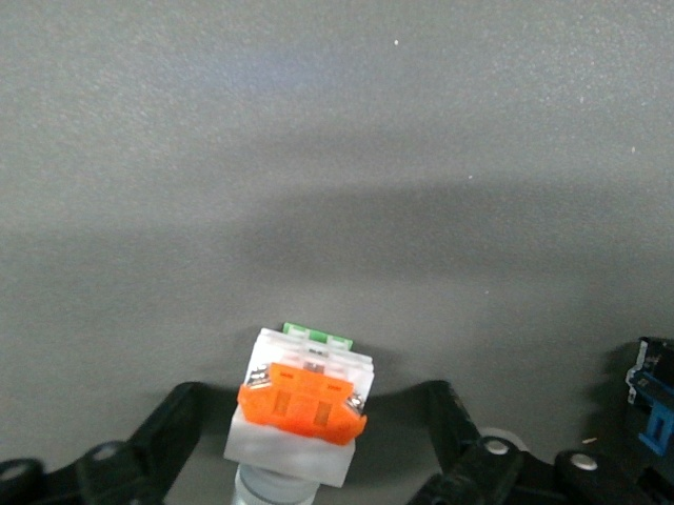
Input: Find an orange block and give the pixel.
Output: (304, 406)
